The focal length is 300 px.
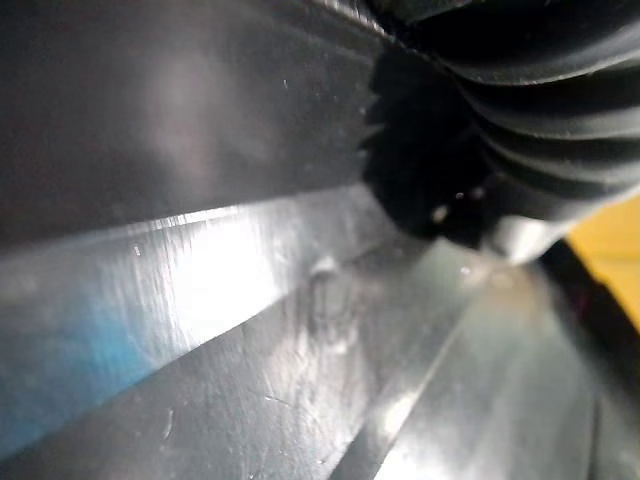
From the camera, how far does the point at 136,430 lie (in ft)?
0.208

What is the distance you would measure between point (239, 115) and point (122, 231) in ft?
0.112

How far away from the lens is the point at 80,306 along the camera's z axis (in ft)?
0.173

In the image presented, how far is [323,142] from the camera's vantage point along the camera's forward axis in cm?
8.3

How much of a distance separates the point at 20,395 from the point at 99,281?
0.020 metres

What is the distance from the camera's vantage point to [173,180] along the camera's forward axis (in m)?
0.063

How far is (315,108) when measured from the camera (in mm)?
72

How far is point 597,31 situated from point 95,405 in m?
0.104

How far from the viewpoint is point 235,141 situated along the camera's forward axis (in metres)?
0.067

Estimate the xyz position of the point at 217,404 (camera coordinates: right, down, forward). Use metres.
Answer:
(-0.023, 0.032, 0.062)

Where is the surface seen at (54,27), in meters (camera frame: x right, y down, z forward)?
(-0.047, -0.038, 0.051)

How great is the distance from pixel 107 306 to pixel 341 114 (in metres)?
0.067

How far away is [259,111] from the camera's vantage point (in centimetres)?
6.4

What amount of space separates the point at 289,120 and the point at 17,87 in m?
0.048

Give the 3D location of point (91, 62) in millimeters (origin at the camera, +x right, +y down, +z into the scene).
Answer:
(-33, -26, 42)

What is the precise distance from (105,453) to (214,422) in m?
0.023

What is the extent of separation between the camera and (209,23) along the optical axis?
42mm

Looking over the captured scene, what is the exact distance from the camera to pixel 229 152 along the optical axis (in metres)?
0.068
